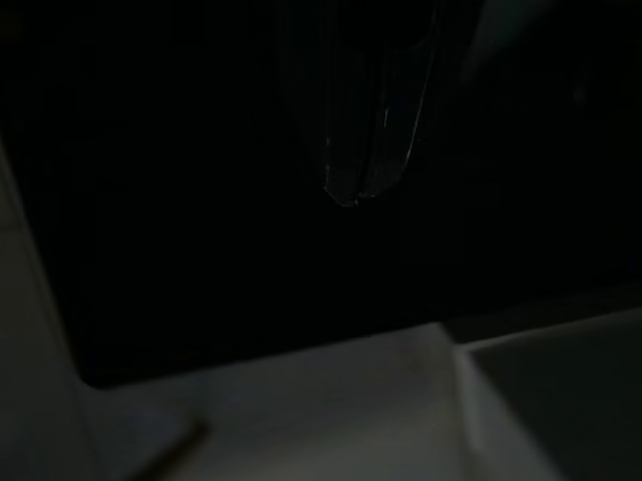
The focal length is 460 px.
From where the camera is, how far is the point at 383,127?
3.05 inches

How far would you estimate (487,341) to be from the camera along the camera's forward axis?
566mm

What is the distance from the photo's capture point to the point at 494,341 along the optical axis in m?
0.56

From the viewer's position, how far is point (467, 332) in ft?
1.97

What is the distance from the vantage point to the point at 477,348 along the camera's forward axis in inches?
22.14

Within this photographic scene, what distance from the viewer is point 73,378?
0.69m
